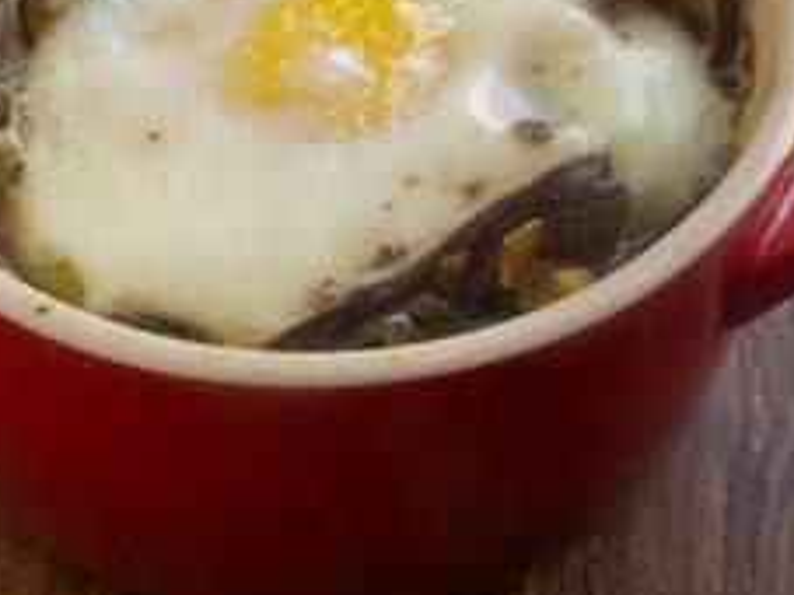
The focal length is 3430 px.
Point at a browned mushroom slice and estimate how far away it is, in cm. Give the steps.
Pixel: (470, 264)
Edges: (274, 348), (620, 183)
Size in pixels = √((620 − 274)² + (348 − 183)²) = 383 px
Physical size ≈ 3.9 cm
Depth = focal length × physical size / size in pixels = 3430 × 3.9 / 383 = 34.9 cm
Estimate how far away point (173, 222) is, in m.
0.358
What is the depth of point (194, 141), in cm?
36.7
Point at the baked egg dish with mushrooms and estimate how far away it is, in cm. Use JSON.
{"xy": [302, 85], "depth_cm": 37.1}
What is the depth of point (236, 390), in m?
0.326
